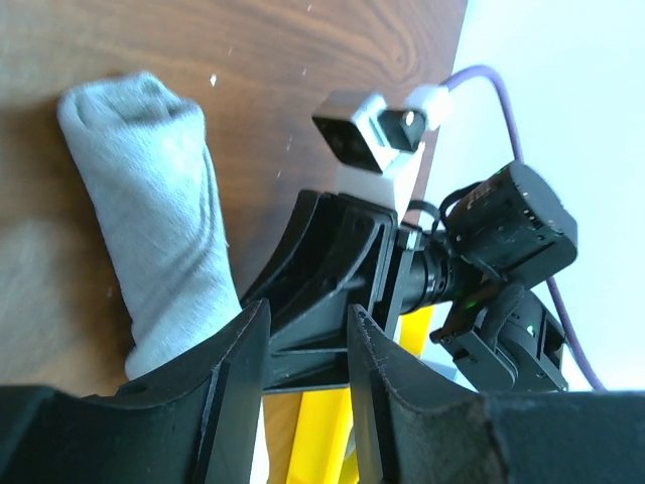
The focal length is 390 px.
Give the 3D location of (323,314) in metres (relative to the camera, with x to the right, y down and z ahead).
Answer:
(-0.003, 0.036, 0.207)

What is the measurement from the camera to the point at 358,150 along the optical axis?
0.693ft

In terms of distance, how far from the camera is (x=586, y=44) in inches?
22.90

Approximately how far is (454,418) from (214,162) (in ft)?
0.663

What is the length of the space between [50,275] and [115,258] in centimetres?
2.4

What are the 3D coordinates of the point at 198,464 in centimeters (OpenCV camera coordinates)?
(-2.1, 3.6, 6.4)

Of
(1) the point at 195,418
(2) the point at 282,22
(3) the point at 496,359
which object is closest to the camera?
(1) the point at 195,418

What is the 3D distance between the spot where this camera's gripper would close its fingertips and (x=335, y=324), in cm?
7.1

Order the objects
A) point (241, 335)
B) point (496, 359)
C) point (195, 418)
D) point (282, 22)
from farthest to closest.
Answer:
point (496, 359) → point (282, 22) → point (241, 335) → point (195, 418)

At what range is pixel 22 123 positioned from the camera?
0.132 metres

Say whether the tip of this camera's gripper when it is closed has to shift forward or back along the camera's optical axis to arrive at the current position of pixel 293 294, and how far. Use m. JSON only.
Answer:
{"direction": "forward", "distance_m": 0.072}

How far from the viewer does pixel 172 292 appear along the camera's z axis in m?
0.171

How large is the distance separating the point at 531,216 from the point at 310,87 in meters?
0.170

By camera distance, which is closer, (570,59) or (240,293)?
(240,293)

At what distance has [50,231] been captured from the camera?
0.149 m

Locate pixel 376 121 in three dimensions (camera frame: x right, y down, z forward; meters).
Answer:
(0.024, -0.063, 0.201)

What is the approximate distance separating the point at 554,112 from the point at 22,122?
686 mm

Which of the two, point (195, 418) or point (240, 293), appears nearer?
point (195, 418)

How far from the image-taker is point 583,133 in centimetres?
60.0

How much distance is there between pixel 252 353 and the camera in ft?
0.357

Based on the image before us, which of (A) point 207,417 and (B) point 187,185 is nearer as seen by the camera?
(A) point 207,417

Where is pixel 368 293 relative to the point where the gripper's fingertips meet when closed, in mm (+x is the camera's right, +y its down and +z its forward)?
(29, 2, 63)

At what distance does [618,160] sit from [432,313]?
37.0cm

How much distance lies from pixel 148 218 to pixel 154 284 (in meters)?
0.031

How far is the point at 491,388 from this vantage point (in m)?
0.267

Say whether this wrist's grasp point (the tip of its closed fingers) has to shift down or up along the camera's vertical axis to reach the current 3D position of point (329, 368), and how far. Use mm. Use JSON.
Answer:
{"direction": "down", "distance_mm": 46}

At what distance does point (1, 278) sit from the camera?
13.9cm
